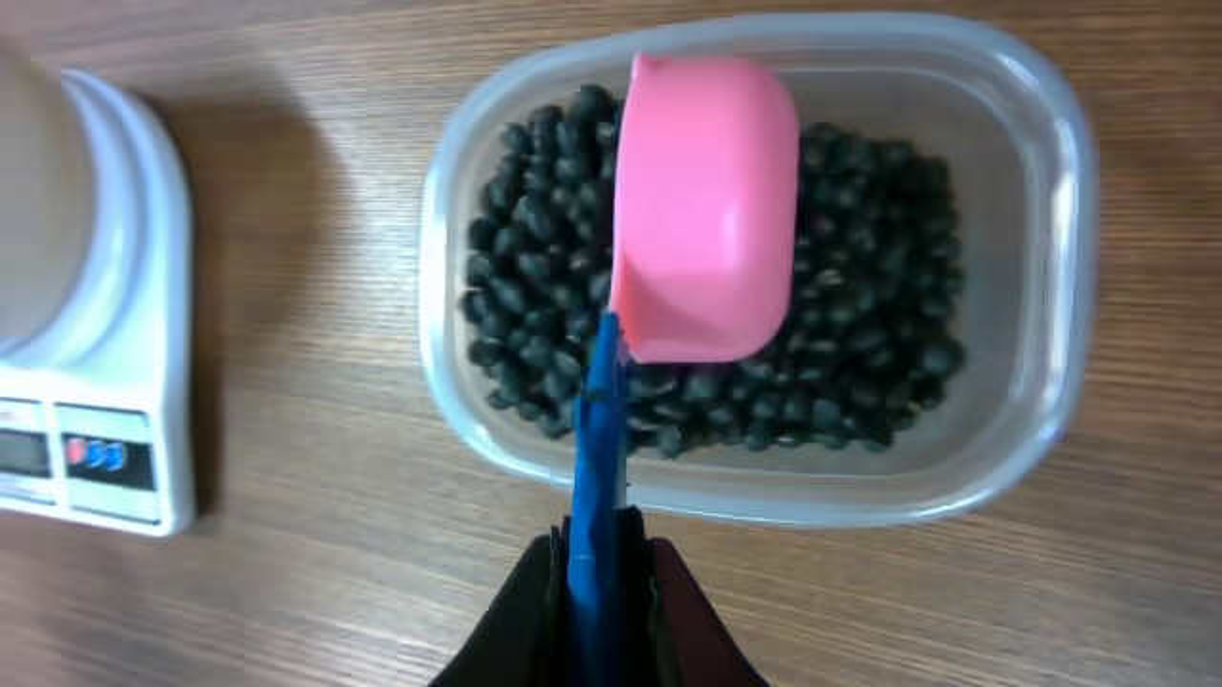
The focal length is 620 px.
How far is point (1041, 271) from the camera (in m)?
0.13
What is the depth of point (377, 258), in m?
0.27
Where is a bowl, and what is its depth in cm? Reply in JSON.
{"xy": [923, 77], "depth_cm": 14.2}
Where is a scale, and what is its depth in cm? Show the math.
Position in the image: (96, 439)
Endpoints: (97, 79), (97, 523)
Span in the image = 523 - 79 = 444 px
True span ≈ 21.2 cm
Depth = focal length * true span / span in the image = 620 * 21.2 / 444 = 29.6 cm
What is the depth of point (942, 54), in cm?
13.6
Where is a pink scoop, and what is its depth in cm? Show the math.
Position in the image: (707, 170)
Endpoints: (614, 206), (795, 215)
Span in the image = sqrt((795 - 614)^2 + (215 - 206)^2) = 181 px
True span ≈ 3.8 cm
Depth = focal length * true span / span in the image = 620 * 3.8 / 181 = 13.0 cm
